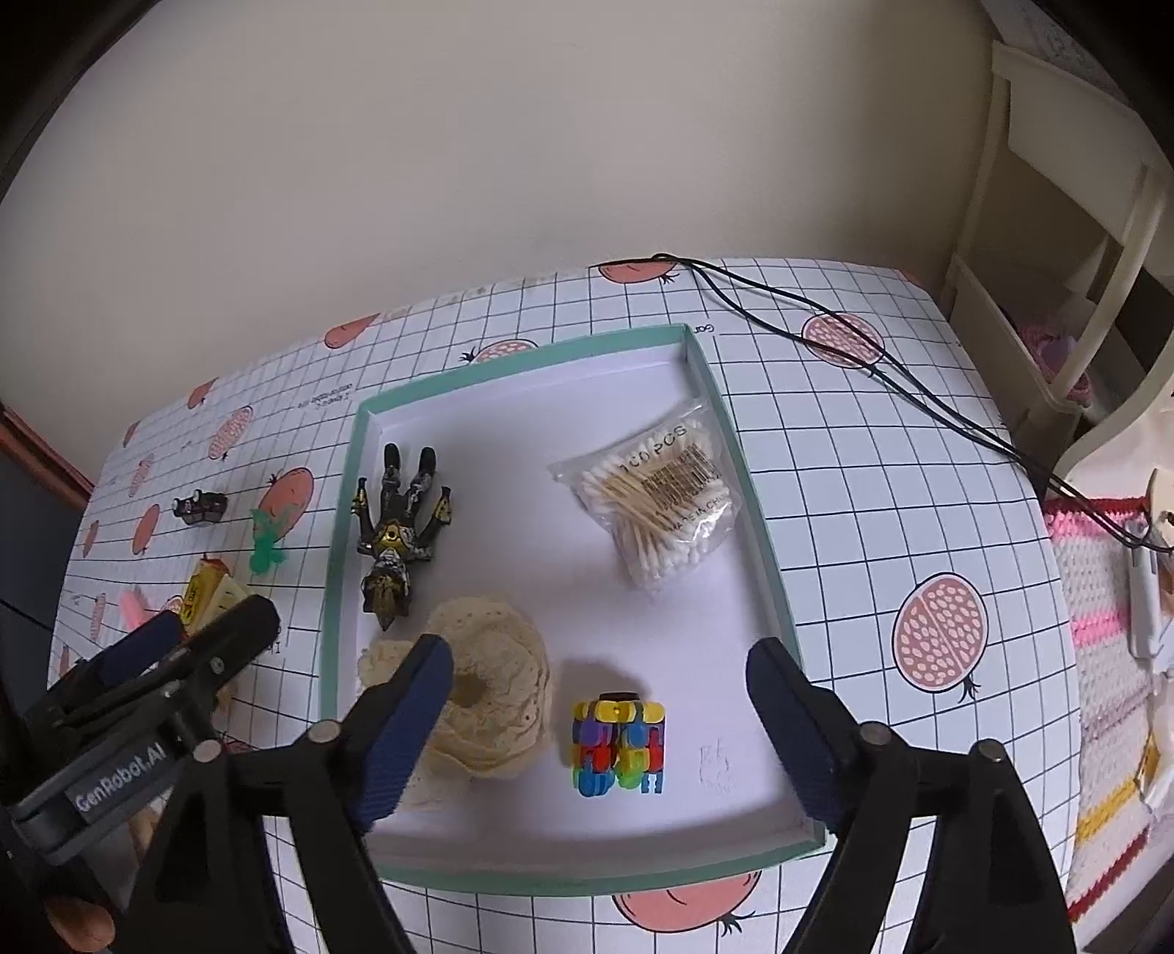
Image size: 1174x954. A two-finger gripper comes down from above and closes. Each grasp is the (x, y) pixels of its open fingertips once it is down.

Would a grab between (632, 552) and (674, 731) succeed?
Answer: No

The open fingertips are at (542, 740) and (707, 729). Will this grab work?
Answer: Yes

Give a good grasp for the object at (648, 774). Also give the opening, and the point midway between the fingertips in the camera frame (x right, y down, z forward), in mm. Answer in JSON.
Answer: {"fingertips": [[558, 741], [690, 742]], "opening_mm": 59, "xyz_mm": [12, 99, 181]}

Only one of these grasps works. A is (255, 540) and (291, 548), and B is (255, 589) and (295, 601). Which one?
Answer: A

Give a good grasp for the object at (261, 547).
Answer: [[255, 583], [281, 517]]

